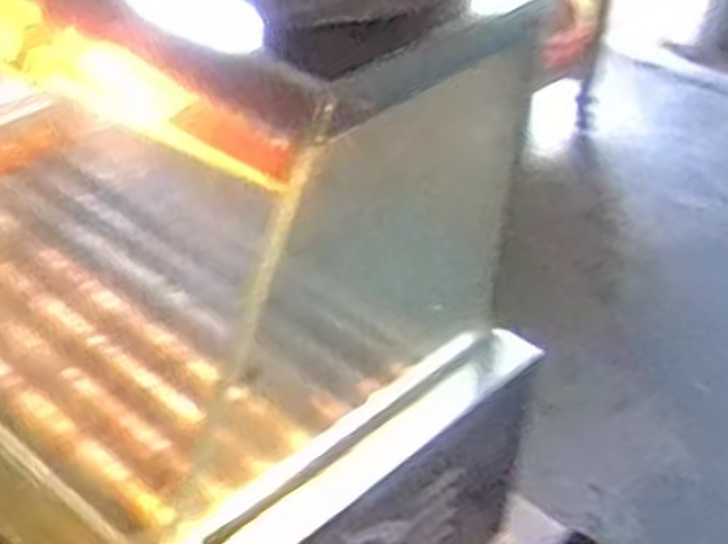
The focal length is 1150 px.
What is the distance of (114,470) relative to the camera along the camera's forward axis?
0.739m

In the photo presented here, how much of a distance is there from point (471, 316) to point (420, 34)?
241 mm

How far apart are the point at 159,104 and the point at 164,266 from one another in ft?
1.064

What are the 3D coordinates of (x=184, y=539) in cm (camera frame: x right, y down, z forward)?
(-10.7, 16.0, 68.0)

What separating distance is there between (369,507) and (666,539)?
121.3cm

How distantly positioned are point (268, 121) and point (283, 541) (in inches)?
11.93

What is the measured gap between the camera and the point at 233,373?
0.821 m

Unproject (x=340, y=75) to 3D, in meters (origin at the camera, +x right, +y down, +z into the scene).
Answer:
(-0.013, -0.106, 0.621)

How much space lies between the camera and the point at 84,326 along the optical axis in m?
0.860

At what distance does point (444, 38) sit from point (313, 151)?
11.1 centimetres

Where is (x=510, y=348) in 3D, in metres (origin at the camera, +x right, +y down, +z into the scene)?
(0.104, 0.055, 0.838)

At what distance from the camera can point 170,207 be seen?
0.990 meters

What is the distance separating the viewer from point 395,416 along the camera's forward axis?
82.7cm

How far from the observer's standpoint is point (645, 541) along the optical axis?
6.256ft

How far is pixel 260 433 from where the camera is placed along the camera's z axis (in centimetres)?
80.8

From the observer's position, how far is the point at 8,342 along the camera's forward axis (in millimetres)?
835

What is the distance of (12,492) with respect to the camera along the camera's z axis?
73.4 centimetres
